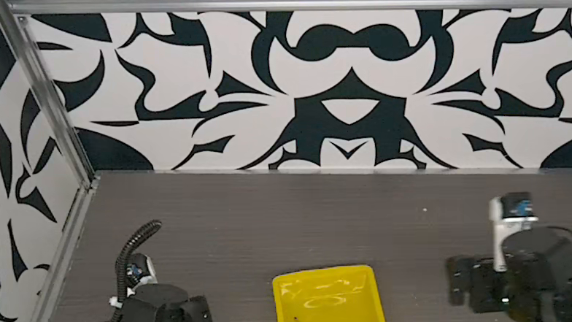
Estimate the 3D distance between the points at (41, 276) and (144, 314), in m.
0.69
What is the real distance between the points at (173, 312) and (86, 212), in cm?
73.4
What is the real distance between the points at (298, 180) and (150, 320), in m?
0.73
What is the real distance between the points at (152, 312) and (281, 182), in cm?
73.8
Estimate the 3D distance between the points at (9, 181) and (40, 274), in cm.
21.3
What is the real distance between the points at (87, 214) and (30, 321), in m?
0.26
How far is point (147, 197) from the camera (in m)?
1.27
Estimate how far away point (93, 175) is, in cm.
127.0
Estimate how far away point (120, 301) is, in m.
0.57
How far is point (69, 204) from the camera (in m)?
1.25
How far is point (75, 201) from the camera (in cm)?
126.2
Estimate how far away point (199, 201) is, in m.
1.26
